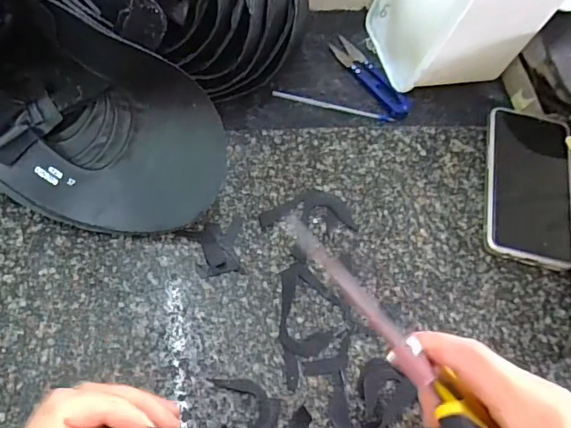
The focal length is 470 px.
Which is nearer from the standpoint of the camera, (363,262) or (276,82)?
(363,262)

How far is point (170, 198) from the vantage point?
1.226 ft

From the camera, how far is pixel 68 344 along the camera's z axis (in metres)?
0.324

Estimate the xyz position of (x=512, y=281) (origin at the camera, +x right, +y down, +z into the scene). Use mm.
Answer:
(190, 61, 433)

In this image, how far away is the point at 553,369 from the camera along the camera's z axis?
0.399 metres

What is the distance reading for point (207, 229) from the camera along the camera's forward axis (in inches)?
15.59

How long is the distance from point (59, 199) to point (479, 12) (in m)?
0.406

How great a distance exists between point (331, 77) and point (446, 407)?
0.400m

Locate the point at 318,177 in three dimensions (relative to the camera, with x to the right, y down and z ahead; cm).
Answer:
(2.7, -3.1, 44.7)

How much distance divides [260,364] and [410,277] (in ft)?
0.497

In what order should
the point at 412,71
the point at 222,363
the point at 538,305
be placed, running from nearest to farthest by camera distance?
the point at 222,363, the point at 538,305, the point at 412,71

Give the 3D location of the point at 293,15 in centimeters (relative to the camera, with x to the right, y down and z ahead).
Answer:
(0.3, -18.4, 47.4)

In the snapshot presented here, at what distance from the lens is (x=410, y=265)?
1.376ft

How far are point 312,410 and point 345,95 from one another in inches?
13.18

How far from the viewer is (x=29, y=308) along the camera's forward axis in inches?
13.03

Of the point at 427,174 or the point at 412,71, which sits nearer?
the point at 427,174

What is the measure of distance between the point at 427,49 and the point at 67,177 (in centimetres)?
36.5

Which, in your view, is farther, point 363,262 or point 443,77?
point 443,77

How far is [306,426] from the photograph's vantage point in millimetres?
331

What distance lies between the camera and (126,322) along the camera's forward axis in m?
0.342

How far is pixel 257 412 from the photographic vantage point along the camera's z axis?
0.329 meters

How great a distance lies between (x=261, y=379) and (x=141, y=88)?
0.240 m

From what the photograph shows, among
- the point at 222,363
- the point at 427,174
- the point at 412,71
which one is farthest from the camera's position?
the point at 412,71
